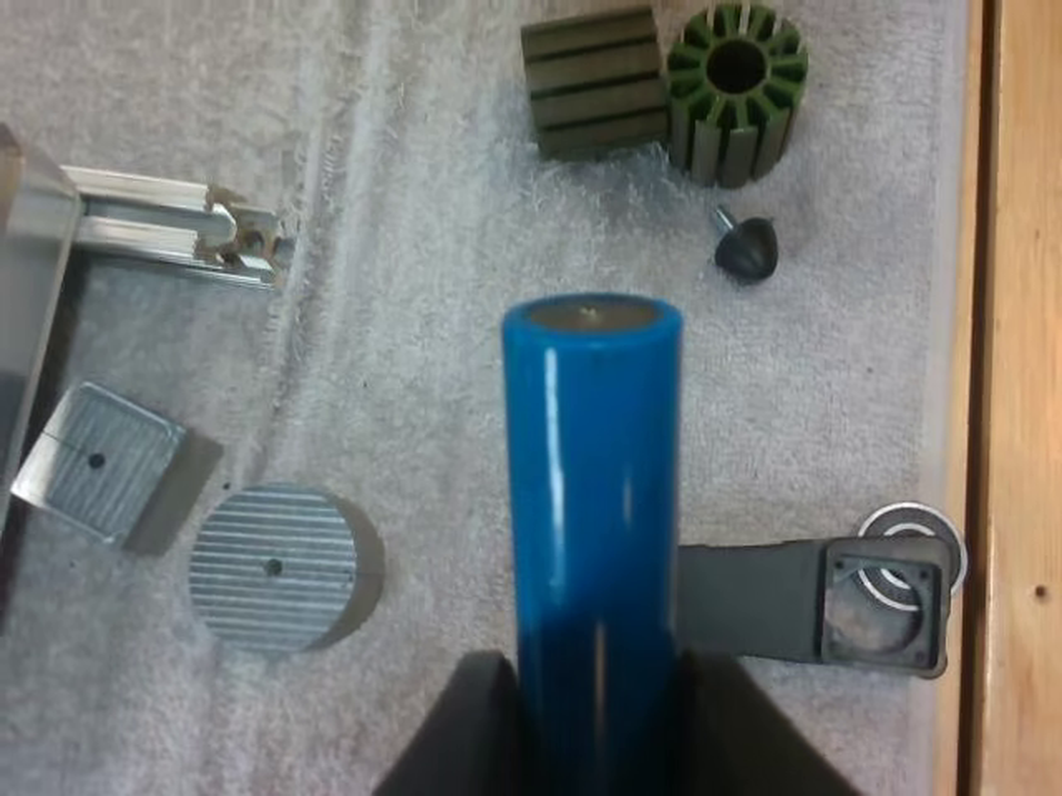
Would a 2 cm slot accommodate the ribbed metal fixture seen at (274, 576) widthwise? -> no
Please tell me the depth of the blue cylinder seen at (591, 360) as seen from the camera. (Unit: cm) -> 7.7 cm, roughly.
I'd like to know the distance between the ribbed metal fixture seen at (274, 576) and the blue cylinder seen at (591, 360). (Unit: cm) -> They're about 23.1 cm apart.
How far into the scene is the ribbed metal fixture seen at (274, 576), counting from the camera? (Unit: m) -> The ribbed metal fixture seen at (274, 576) sits about 0.287 m away.
